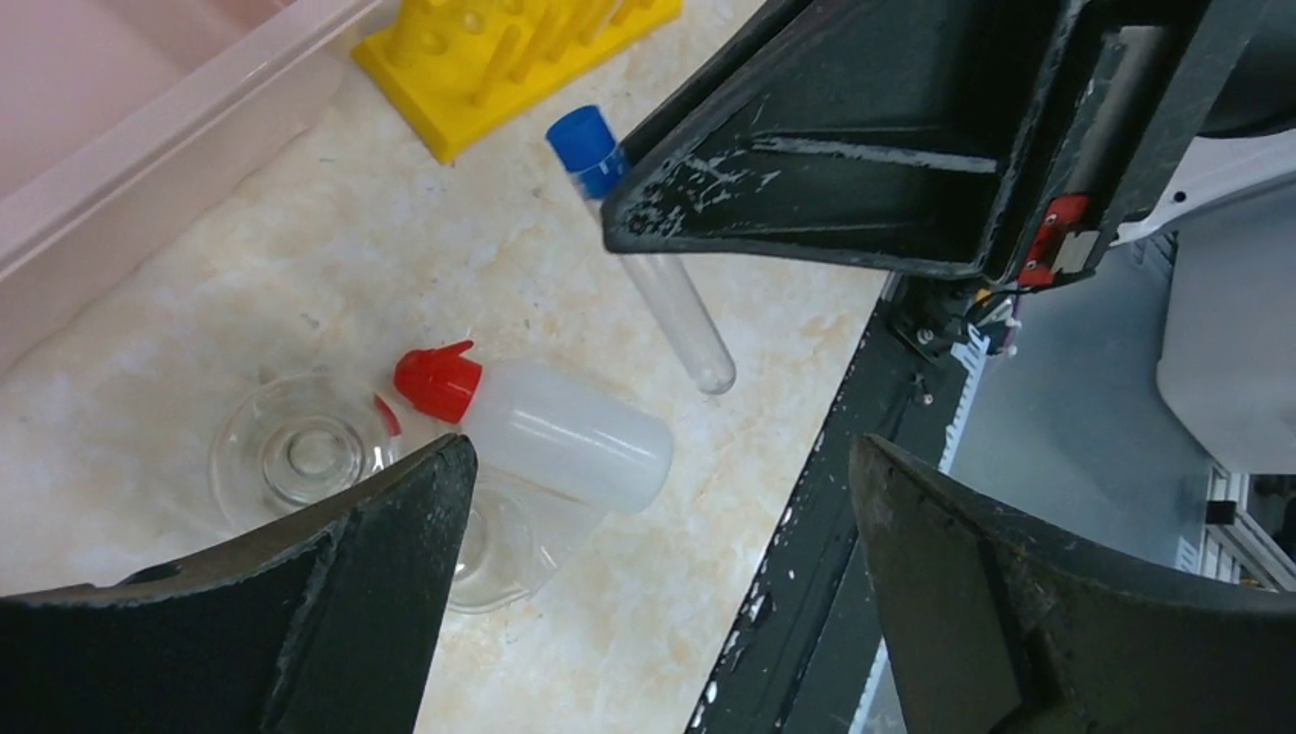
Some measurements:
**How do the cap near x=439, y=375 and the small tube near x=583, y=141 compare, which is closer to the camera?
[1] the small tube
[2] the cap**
1

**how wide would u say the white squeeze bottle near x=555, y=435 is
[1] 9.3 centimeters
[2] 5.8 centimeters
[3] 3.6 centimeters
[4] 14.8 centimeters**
2

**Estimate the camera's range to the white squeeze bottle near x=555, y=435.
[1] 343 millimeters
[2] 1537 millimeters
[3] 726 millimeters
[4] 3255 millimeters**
1

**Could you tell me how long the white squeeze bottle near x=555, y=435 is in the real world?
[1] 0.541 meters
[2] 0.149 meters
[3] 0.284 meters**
2

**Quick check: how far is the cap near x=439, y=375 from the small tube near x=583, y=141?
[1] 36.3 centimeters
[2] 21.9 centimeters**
2

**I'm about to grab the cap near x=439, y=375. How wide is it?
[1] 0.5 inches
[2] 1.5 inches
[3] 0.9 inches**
2

